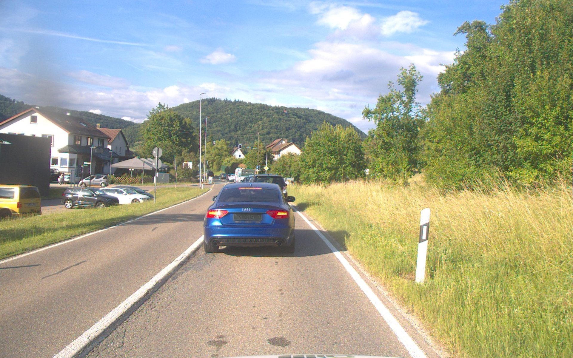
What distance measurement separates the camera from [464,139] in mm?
16712

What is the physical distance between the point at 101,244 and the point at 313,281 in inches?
224

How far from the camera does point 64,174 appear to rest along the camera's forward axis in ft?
216

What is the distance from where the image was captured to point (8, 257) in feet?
29.1

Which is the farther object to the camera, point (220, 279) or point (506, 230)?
point (506, 230)

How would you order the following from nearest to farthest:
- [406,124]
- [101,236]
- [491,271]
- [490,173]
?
1. [491,271]
2. [101,236]
3. [490,173]
4. [406,124]

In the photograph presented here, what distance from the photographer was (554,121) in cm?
1173

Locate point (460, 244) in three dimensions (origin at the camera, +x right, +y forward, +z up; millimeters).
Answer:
(3115, 8838, -1200)

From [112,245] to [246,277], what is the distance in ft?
12.5

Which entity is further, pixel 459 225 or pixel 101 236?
pixel 101 236

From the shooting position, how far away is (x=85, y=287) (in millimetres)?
6549

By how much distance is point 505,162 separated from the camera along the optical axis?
1404 centimetres

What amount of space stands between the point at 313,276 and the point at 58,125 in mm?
72986

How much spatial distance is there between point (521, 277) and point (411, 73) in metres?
20.8

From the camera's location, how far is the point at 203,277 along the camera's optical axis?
24.0 ft

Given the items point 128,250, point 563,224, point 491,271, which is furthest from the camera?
point 128,250

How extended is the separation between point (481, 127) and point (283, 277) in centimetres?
1218

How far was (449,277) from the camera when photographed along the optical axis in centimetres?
655

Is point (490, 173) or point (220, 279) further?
point (490, 173)

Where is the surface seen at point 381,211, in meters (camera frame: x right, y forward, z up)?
(2.80, 14.88, -1.04)

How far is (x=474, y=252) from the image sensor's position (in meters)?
8.47

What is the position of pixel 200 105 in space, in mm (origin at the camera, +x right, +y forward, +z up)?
(-10031, 53505, 7494)

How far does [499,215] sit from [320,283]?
13.6 feet
